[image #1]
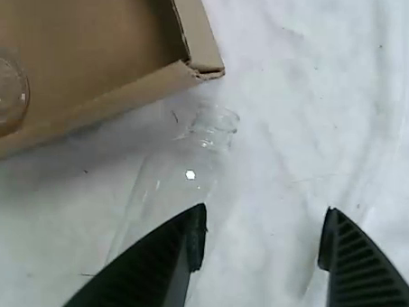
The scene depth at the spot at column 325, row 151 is 7.0 inches.
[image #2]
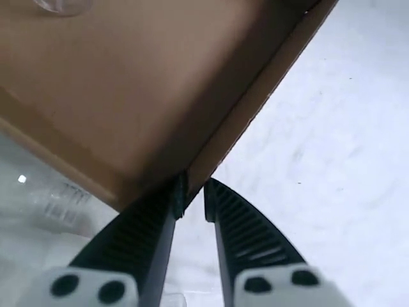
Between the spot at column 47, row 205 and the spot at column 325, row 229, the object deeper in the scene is the spot at column 325, row 229.
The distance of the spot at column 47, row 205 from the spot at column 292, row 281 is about 5.0 inches.
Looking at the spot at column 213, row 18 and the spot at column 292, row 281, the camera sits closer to the spot at column 292, row 281.
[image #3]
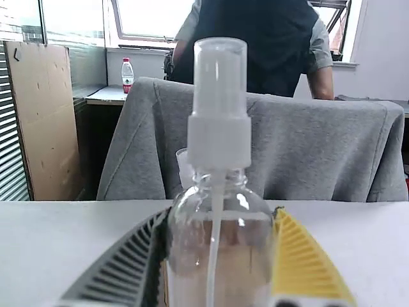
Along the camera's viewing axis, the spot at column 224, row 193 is 3.9 inches out.
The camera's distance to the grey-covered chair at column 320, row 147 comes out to 19.5 inches.
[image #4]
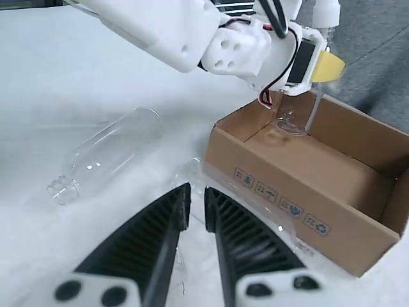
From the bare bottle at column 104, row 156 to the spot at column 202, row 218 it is 4.4 inches.
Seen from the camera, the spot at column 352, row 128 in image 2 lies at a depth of 7.1 inches.
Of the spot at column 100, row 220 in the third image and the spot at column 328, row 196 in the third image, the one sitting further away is the spot at column 328, row 196 in the third image.
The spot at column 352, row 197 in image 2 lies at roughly 7.0 inches from the camera.
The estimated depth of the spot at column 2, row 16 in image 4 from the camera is 18.8 inches.
